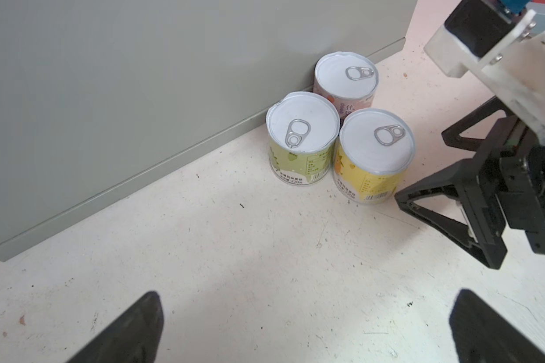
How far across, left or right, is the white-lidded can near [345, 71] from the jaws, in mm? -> 50 mm to the right, more or less.
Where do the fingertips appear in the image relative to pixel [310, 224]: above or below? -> In the image, the fingertips are below pixel [310, 224].
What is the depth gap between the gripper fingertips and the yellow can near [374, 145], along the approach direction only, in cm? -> 19.3 cm along the approach axis.
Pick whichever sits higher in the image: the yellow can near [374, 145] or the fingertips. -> The yellow can near [374, 145] is higher in the image.
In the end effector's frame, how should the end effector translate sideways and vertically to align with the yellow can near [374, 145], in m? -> Move the gripper 0.070 m to the right and 0.043 m down.
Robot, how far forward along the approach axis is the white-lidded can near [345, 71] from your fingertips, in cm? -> Close to 27.9 cm.
